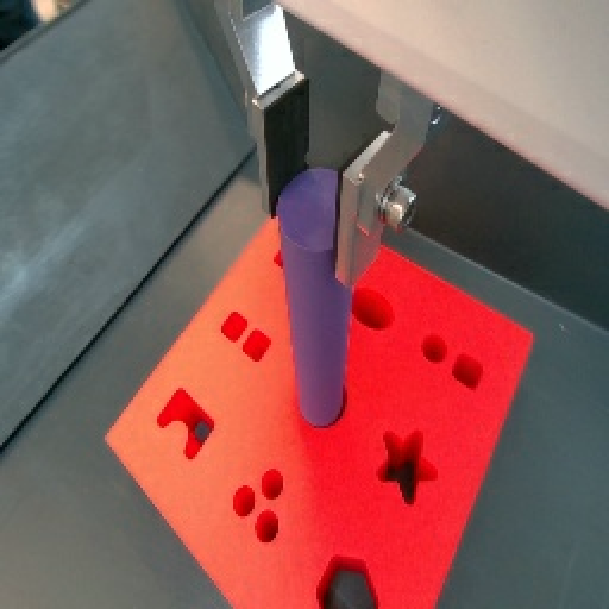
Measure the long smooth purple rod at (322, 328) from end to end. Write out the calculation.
True size ~ 13.8 cm
Endpoints: (305, 172), (333, 421)
Size in pixels = sqrt((333 - 305)**2 + (421 - 172)**2) = 251 px
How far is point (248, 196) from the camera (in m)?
0.441
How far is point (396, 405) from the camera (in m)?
0.258
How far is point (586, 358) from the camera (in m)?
0.304
